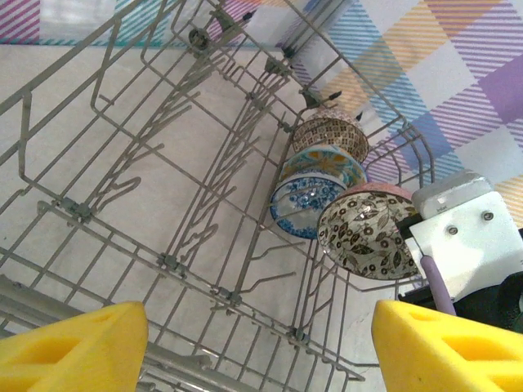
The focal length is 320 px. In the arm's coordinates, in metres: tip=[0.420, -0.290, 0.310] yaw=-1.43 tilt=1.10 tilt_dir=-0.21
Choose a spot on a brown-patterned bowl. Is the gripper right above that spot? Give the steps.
Brown-patterned bowl: pixel (331, 131)
Spot straight below the gripper: (86, 366)
Gap right in the picture ≈ 0.233 m
Gap up in the picture ≈ 0.302 m
Picture right, in the arm's axes = (cos(yaw), sin(yaw)) = (cos(-1.43), sin(-1.43)) = (0.140, -0.990)
Picture up, in the arm's axes = (-sin(yaw), cos(yaw)) = (0.990, 0.140)
Move = gap right * picture right + gap up * picture up = 0.233 * (0.140, -0.990) + 0.302 * (0.990, 0.140) = (0.332, -0.188) m
Goal = tip + move = (0.420, -0.290) + (0.332, -0.188) = (0.752, -0.478) m
Distance to move = sqrt(0.332^2 + (-0.188)^2) = 0.382 m
Lined up (within 0.02 m)? 0.382 >= 0.02, so no
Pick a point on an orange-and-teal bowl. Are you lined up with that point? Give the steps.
Orange-and-teal bowl: pixel (323, 163)
Spot straight below the gripper: (86, 366)
Gap right in the picture ≈ 0.213 m
Gap up in the picture ≈ 0.241 m
Picture right, in the arm's axes = (cos(yaw), sin(yaw)) = (cos(-1.43), sin(-1.43)) = (0.140, -0.990)
Picture up, in the arm's axes = (-sin(yaw), cos(yaw)) = (0.990, 0.140)
Move = gap right * picture right + gap up * picture up = 0.213 * (0.140, -0.990) + 0.241 * (0.990, 0.140) = (0.268, -0.177) m
Goal = tip + move = (0.420, -0.290) + (0.268, -0.177) = (0.688, -0.467) m
Distance to move = sqrt(0.268^2 + (-0.177)^2) = 0.321 m
Lined up (within 0.02 m)? 0.321 >= 0.02, so no
